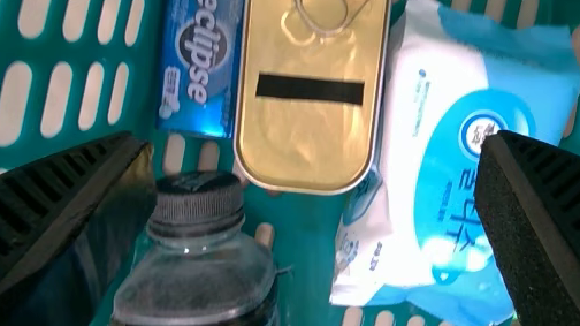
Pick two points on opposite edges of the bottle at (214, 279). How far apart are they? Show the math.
True span ≈ 6.2 cm
Opposite edges: (126, 279), (275, 279)
Span in the image = 275 - 126 = 149 px
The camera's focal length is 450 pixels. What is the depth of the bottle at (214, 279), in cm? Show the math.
Depth = focal length · true span / span in the image = 450 · 6.2 / 149 = 18.7 cm
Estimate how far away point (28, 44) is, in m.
0.137
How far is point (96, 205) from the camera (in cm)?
8.7
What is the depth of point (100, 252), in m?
0.088
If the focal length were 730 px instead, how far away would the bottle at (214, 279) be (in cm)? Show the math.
Depth = focal length · true span / span in the image = 730 · 6.2 / 149 = 30.4 cm
